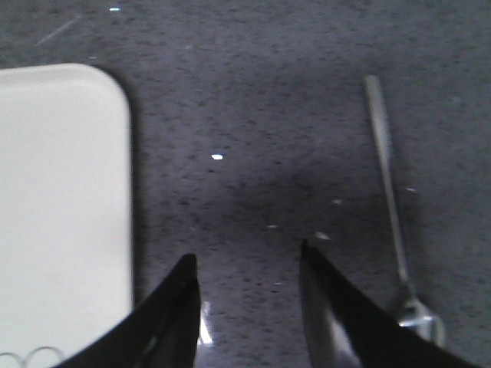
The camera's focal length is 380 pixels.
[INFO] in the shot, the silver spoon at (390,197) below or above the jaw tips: above
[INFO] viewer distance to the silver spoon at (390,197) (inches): 9.0
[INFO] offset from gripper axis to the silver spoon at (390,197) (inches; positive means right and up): (3.3, -0.9)
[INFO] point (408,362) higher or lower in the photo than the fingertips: lower
